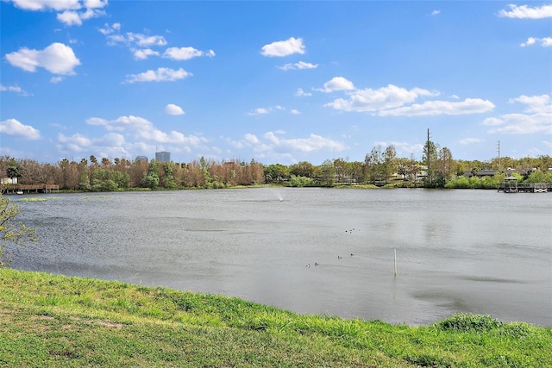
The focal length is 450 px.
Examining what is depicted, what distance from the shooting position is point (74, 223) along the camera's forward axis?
32469mm

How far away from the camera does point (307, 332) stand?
745cm

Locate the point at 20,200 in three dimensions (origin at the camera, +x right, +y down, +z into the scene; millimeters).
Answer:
(-37898, 2429, 66812)

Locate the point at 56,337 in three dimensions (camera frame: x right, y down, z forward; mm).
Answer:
(-3009, 2104, 6180)

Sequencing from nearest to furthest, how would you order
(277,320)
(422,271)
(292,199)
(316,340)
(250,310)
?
(316,340), (277,320), (250,310), (422,271), (292,199)

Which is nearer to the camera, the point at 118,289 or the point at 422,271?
the point at 118,289

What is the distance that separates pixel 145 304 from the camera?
387 inches

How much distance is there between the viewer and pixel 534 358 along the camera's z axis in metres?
6.46

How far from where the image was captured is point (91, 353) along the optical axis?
18.5 feet

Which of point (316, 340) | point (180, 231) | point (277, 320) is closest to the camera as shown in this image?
point (316, 340)

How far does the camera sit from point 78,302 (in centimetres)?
943

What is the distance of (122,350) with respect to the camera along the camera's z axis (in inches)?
229

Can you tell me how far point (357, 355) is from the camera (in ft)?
20.2

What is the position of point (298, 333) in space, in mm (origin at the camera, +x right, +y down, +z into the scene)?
(375, 2449, 7398)

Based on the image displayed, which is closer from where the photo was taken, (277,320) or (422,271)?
(277,320)

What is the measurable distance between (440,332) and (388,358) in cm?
236

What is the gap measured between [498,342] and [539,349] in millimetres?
565

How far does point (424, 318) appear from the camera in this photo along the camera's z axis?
34.7 ft

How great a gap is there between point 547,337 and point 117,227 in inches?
1046

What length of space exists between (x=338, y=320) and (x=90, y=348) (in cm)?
475

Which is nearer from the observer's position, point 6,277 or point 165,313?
point 165,313

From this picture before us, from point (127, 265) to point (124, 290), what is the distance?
21.2 ft

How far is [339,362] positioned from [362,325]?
2.64 m
